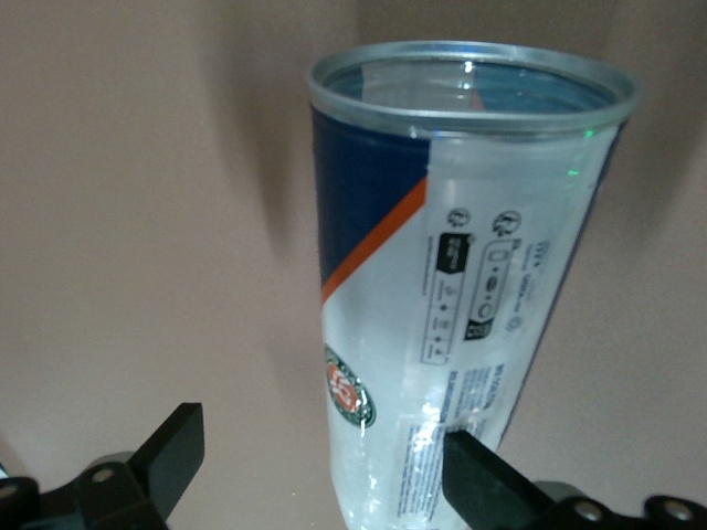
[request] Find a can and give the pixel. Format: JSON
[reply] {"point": [464, 253]}
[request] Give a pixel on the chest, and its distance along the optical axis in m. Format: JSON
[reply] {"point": null, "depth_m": null}
